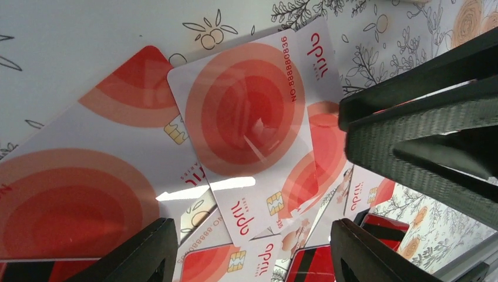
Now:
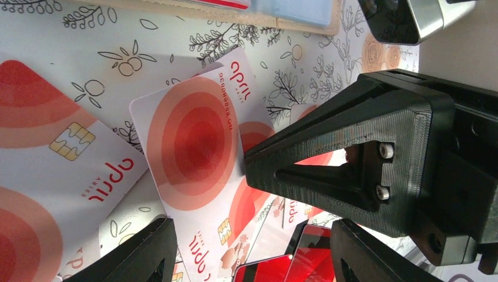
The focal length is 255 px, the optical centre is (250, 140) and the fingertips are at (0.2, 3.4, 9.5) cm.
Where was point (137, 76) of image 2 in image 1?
[218, 49]
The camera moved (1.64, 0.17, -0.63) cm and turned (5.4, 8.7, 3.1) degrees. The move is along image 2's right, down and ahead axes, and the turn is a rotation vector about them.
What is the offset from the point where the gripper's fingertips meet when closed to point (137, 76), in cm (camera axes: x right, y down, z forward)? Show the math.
In image 1: (218, 49)
Lens distortion: small
With the camera's turn undone = (218, 49) rotated by (-5.4, -8.7, -3.1) degrees = (175, 76)
Disparity in x = 175 - 137 = 38 px
Pixels from centre = 175 - 250 = -75 px
Depth = (focal length · move right - pixels from centre · move ahead) / disparity = (255 · 1.64 - (-75) · (-0.63)) / 38 = (418.2 - 47.25) / 38 = 370.95 / 38 = 9.8 cm
Right of the camera = (x - centre x) · depth / focal length = (137 - 250) · 9.8 / 255 = -4.3 cm
Down from the camera = (y - centre y) · depth / focal length = (76 - 140) · 9.8 / 255 = -2.5 cm
From the fingertips = (right, down, depth) - fingertips = (-4.3, -2.5, 9.8) - (0.2, 3.4, 9.5) = (-4.5, -5.9, 0.3) cm
If I closed now, would that point be between the fingertips? no
